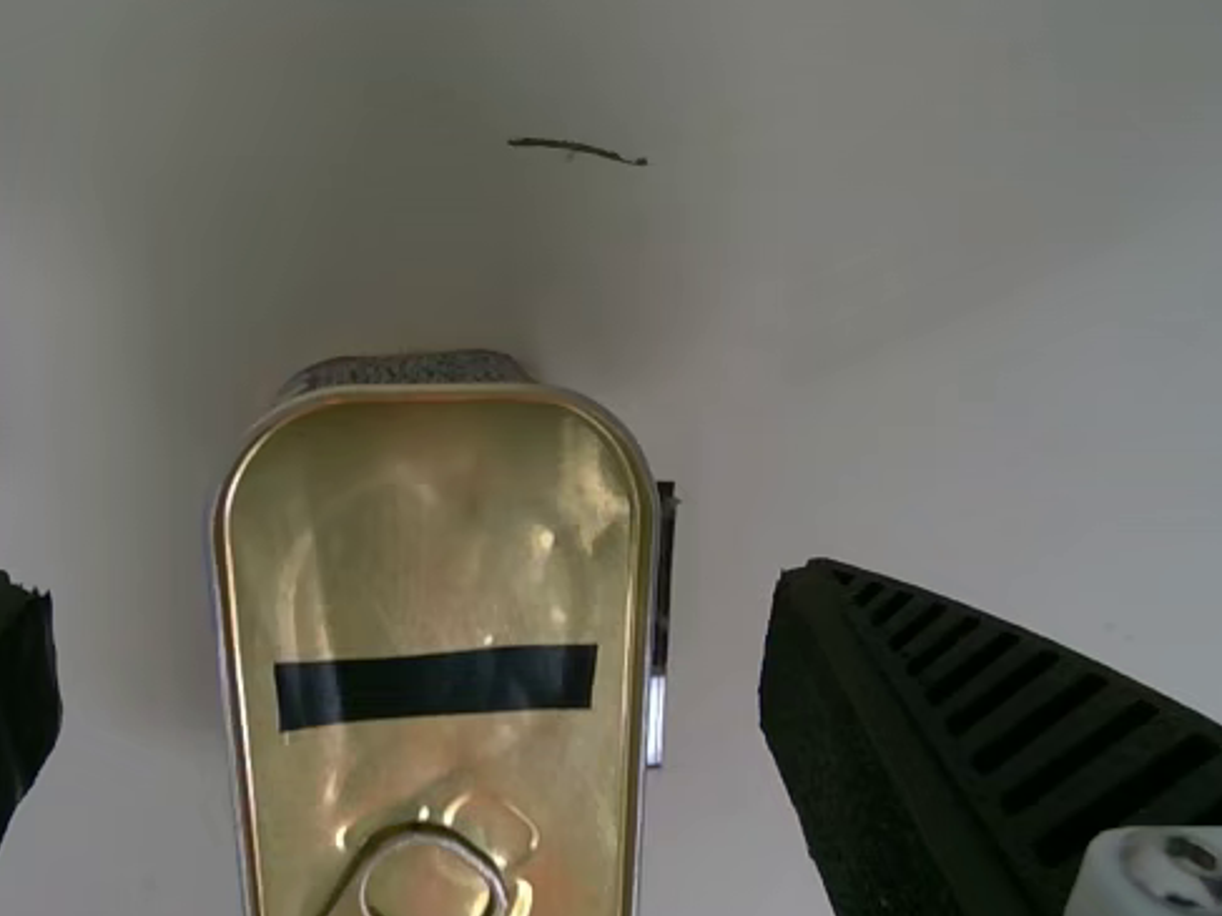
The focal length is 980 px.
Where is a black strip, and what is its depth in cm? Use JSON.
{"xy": [495, 676], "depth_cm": 12.3}
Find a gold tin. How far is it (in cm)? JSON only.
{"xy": [435, 548], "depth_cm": 11.7}
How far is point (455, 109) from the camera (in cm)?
15.2
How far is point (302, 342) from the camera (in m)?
0.159
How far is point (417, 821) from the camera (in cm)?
12.7
